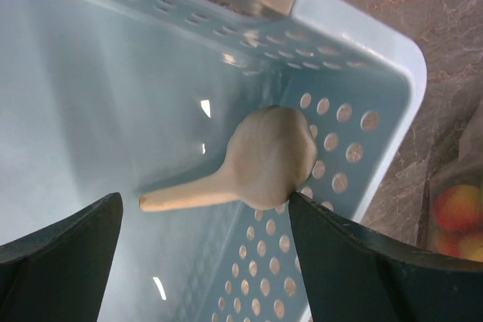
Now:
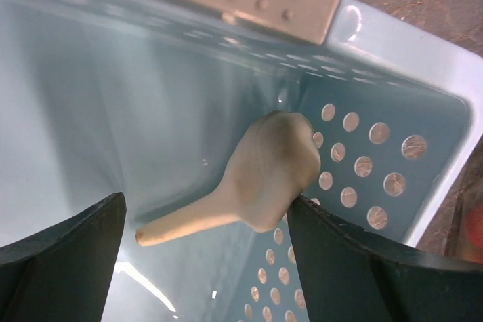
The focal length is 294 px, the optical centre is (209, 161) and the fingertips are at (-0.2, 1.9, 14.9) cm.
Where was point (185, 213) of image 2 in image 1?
[185, 188]
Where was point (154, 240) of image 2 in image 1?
[155, 206]
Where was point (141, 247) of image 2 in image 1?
[143, 211]
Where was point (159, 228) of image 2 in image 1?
[160, 197]
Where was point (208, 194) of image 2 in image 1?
[209, 175]
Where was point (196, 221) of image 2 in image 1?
[196, 195]
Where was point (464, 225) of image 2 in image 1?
[432, 210]
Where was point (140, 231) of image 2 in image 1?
[143, 197]
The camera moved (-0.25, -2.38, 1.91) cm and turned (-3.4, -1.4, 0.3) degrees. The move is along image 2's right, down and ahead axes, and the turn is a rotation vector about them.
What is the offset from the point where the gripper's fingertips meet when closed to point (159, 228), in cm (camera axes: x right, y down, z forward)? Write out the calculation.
In image 1: (160, 197)
Lens distortion: small
With the camera's turn undone = (160, 197) rotated by (3.4, 1.4, -0.3) degrees = (168, 180)
Parallax in y = 180 - 228 = -48 px
Pixels from centre = 180 - 161 = 19 px
Depth = (focal length × move down - pixels from centre × move ahead) / parallax = (294 × (-2.38) - 19 × 1.91) / (-48) = (-699.72 - 36.29) / (-48) = -736.01 / (-48) = 15.3 cm
Right of the camera = (x - centre x) × depth / focal length = (159 - 209) × 15.3 / 294 = -2.6 cm
Down from the camera = (y - centre y) × depth / focal length = (228 - 161) × 15.3 / 294 = 3.5 cm
Offset = (right, down, depth) - fingertips = (-2.6, 3.5, 15.3) - (-0.2, 1.9, 14.9) = (-2.4, 1.6, 0.4) cm
Between the fingers? maybe
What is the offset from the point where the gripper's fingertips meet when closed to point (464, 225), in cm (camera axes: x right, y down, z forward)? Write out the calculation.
In image 1: (432, 210)
Lens distortion: small
With the camera's turn undone = (432, 210) rotated by (3.4, 1.4, -0.3) degrees = (442, 192)
Parallax in y = 192 - 225 = -33 px
Pixels from centre = 192 - 161 = 31 px
Depth = (focal length × move down - pixels from centre × move ahead) / parallax = (294 × (-2.38) - 31 × 1.91) / (-33) = (-699.72 - 59.21) / (-33) = -758.93 / (-33) = 23.0 cm
Right of the camera ≈ 20.2 cm
Down from the camera ≈ 5.1 cm
Offset = (right, down, depth) - fingertips = (20.2, 5.1, 23.0) - (-0.2, 1.9, 14.9) = (20.4, 3.2, 8.1) cm
Between the fingers? no
